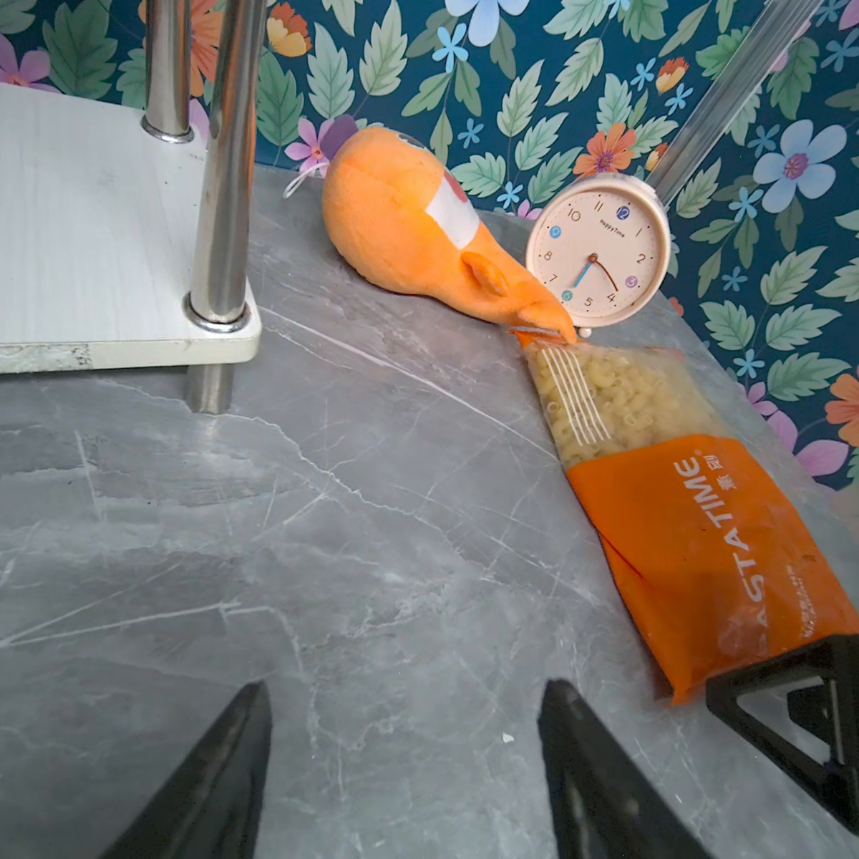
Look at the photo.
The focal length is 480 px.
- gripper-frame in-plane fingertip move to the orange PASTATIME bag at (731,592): 196 millimetres to the right and 120 millimetres down
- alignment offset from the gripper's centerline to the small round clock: 179 millimetres to the right and 29 millimetres up
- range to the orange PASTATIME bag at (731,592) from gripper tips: 276 millimetres
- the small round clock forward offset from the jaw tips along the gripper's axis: 401 millimetres
